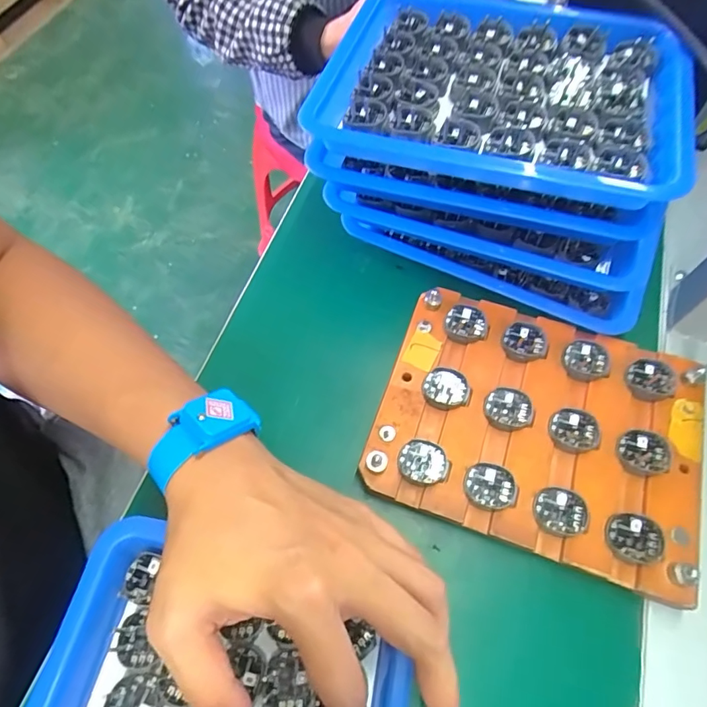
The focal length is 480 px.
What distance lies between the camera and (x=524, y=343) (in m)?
0.309

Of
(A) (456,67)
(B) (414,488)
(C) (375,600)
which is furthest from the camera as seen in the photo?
(A) (456,67)

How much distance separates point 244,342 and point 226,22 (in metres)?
0.350

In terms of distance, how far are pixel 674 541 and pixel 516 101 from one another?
26.7 cm

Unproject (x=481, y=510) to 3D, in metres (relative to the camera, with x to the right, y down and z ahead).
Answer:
(0.072, 0.088, 0.268)

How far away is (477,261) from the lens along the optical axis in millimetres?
332

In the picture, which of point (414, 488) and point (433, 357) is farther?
point (433, 357)

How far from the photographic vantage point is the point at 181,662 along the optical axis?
0.197 metres

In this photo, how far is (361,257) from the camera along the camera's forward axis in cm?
36.7

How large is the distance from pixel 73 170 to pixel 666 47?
1.896 meters

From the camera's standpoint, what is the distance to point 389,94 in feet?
0.984

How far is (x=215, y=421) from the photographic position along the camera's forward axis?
0.807 feet

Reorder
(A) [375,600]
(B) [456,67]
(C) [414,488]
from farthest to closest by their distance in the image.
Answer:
(B) [456,67], (C) [414,488], (A) [375,600]

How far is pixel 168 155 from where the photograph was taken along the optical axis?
1.588 meters

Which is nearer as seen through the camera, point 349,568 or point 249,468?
point 349,568

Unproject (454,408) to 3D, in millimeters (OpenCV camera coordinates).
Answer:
(62, 34, 294)

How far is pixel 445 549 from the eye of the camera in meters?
0.275

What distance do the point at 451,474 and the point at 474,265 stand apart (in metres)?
0.148

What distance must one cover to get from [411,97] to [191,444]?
0.244 metres

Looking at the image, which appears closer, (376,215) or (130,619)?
(130,619)

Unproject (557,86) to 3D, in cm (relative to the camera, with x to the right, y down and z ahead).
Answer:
(13.1, -17.1, 30.3)

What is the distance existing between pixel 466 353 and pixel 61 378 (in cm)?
25.0

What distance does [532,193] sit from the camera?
0.885 ft
